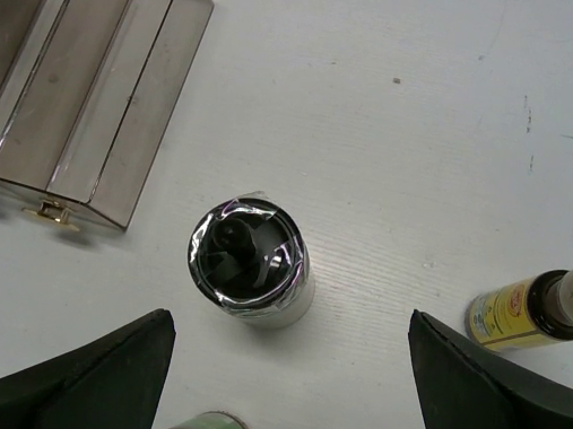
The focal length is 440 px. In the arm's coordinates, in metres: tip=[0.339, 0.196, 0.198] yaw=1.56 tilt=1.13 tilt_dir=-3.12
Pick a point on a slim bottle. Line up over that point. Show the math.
Slim bottle: pixel (555, 306)
Spot straight below the gripper: (316, 354)
Offset right in the picture ≈ 0.120 m
Offset up in the picture ≈ 0.016 m
Picture right, in the arm's axes = (cos(yaw), sin(yaw)) = (cos(1.56), sin(1.56)) = (0.011, 1.000)
Picture up, in the arm's axes = (-sin(yaw), cos(yaw)) = (-1.000, 0.011)
Move = offset right × picture right + offset up × picture up = 0.120 × (0.011, 1.000) + 0.016 × (-1.000, 0.011) = (-0.015, 0.120) m
New position = tip + move = (0.339, 0.196) + (-0.015, 0.120) = (0.324, 0.316) m
Length of the move = √((-0.015)² + 0.120²) = 0.121 m
Lined up before moving (within 0.02 m)? 0.121 ≥ 0.02, so no
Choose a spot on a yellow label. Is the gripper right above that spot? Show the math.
Yellow label: pixel (501, 323)
Spot straight below the gripper: (316, 354)
Offset right in the picture ≈ 0.112 m
Offset up in the picture ≈ 0.014 m
Picture right, in the arm's axes = (cos(yaw), sin(yaw)) = (cos(1.56), sin(1.56)) = (0.011, 1.000)
Picture up, in the arm's axes = (-sin(yaw), cos(yaw)) = (-1.000, 0.011)
Move = offset right × picture right + offset up × picture up = 0.112 × (0.011, 1.000) + 0.014 × (-1.000, 0.011) = (-0.013, 0.112) m
New position = tip + move = (0.339, 0.196) + (-0.013, 0.112) = (0.326, 0.308) m
Length of the move = √((-0.013)² + 0.112²) = 0.113 m
Lined up (within 0.02 m)? 0.113 ≥ 0.02, so no
